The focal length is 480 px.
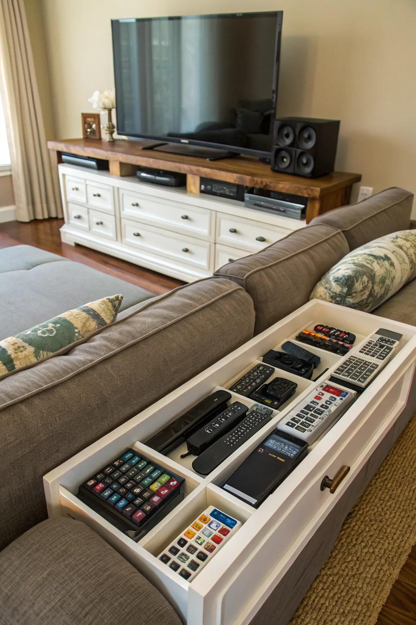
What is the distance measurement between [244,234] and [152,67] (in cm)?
136

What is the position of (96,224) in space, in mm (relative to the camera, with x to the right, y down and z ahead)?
(-843, -665, 3664)

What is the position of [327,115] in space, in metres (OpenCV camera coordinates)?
(0.70, -1.15, 2.82)

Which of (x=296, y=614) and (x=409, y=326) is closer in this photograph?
(x=296, y=614)

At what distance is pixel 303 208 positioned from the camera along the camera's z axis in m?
2.54

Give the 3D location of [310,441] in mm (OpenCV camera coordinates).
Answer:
(194, 243, 917)

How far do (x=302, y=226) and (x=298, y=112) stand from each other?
0.86 m

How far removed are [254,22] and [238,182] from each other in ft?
2.82

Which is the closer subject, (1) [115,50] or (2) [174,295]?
(2) [174,295]

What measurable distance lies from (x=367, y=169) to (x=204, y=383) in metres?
2.18

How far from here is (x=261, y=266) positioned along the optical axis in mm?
1376

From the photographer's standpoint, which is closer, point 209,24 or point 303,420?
point 303,420

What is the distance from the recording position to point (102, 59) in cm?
387

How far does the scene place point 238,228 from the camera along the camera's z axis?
282cm

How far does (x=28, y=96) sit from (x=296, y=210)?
9.45 ft

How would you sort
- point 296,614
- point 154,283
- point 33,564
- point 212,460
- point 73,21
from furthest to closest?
point 73,21
point 154,283
point 296,614
point 212,460
point 33,564

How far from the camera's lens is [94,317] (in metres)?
1.20

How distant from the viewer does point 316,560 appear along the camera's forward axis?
1063 mm

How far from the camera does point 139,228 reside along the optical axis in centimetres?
336

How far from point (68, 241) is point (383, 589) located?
11.3 ft

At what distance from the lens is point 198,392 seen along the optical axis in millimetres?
1045

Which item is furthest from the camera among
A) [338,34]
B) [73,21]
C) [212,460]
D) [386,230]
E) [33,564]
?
[73,21]

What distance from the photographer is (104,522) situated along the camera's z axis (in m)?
0.73
